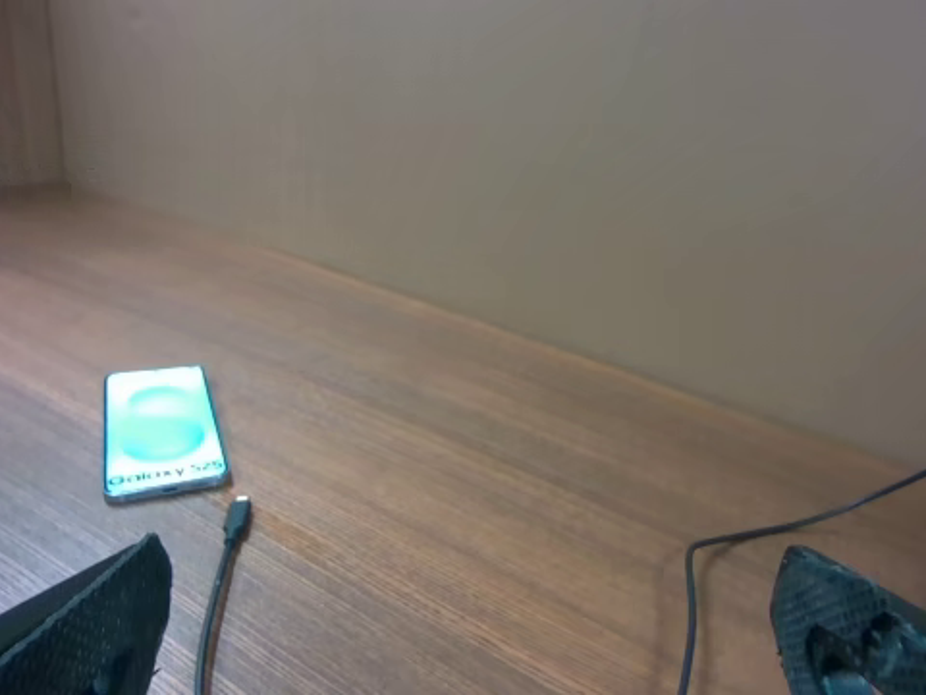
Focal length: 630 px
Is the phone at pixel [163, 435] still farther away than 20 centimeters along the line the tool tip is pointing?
yes
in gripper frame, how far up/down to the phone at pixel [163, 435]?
down: 15.2 centimeters
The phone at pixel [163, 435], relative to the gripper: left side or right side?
left
